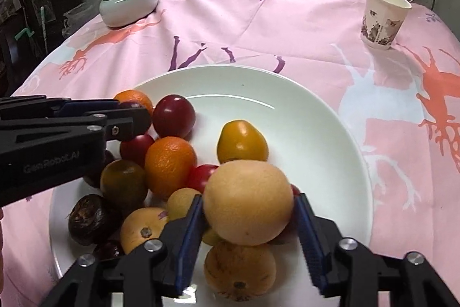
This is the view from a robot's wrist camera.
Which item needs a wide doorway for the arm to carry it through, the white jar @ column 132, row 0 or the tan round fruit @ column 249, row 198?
The white jar
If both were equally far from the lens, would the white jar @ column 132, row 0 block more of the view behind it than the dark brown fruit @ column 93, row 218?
Yes
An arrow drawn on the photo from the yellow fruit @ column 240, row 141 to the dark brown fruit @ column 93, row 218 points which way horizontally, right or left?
Left
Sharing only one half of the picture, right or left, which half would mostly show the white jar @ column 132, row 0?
Left
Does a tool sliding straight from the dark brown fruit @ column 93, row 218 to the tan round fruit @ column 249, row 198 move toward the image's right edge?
Yes
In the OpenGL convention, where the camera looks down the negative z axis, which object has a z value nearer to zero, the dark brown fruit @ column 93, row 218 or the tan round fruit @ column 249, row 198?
The tan round fruit
